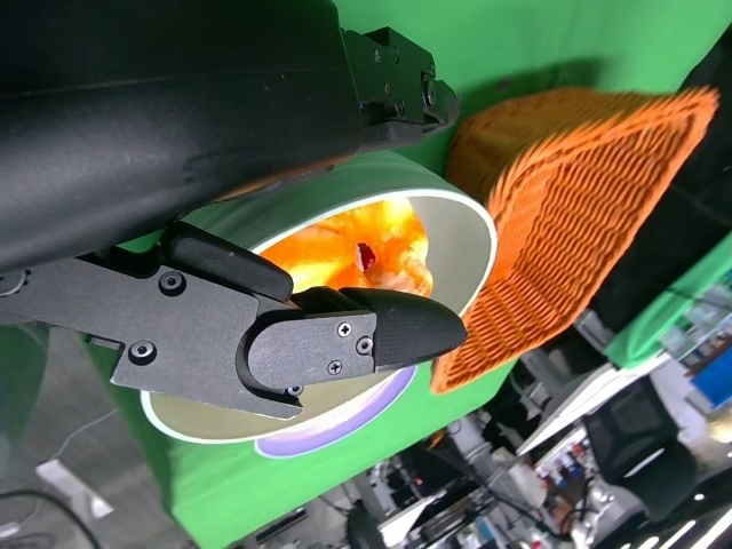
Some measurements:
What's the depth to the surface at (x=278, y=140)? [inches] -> approximately 3.4 in
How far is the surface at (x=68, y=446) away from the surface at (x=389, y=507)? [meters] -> approximately 1.392 m
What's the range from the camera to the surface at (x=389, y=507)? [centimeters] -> approximately 213.3 cm
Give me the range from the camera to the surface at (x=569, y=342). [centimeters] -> approximately 154.3 cm
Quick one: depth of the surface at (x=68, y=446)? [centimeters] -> approximately 141.6 cm
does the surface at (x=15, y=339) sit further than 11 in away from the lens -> yes
